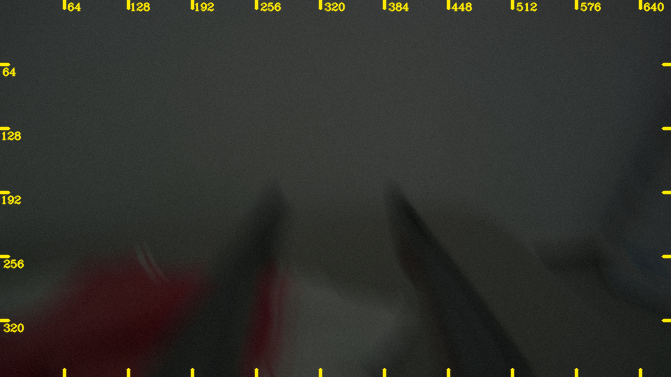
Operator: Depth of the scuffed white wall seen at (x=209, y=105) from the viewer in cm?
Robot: 51.9 centimeters
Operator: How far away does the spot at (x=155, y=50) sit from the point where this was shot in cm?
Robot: 47.2 centimeters
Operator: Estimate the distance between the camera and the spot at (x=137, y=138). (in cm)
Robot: 53.9 centimeters
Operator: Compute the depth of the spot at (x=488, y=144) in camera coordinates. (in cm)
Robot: 59.1 centimeters
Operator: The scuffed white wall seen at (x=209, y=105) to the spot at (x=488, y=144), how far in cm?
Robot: 62.6 centimeters
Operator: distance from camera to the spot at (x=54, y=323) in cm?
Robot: 20.9 centimeters
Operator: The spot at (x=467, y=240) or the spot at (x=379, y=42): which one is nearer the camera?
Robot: The spot at (x=467, y=240)
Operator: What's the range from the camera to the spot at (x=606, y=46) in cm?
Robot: 51.2 centimeters
